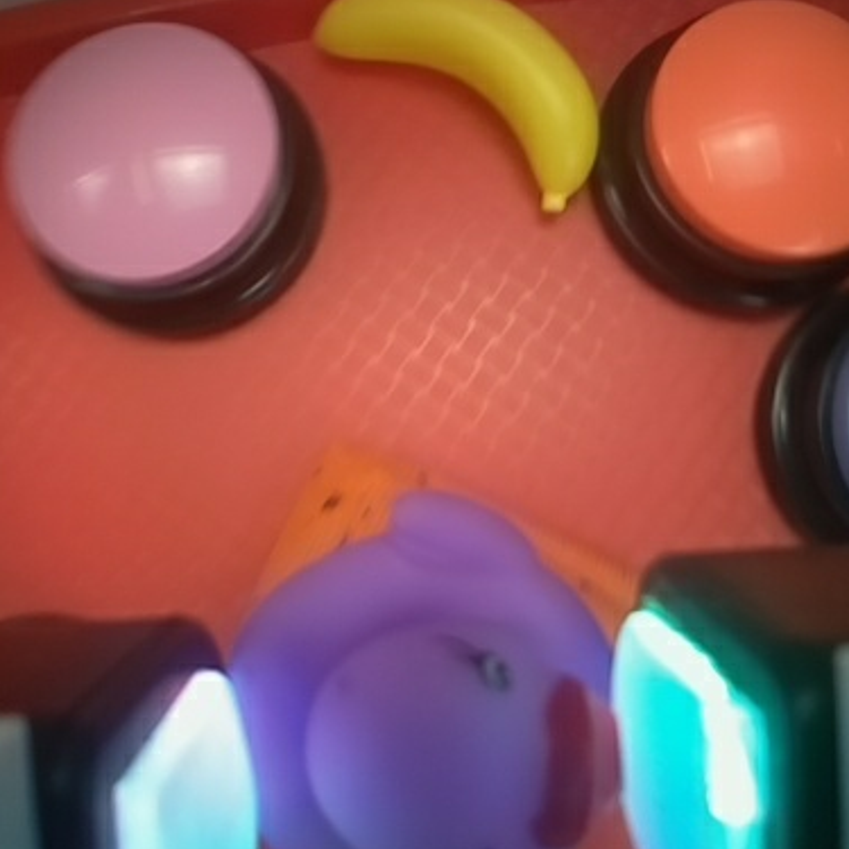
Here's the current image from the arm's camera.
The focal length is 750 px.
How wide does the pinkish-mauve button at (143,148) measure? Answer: 70 millimetres
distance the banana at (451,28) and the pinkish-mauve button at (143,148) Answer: 89 millimetres
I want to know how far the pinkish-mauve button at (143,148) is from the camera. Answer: 184 millimetres
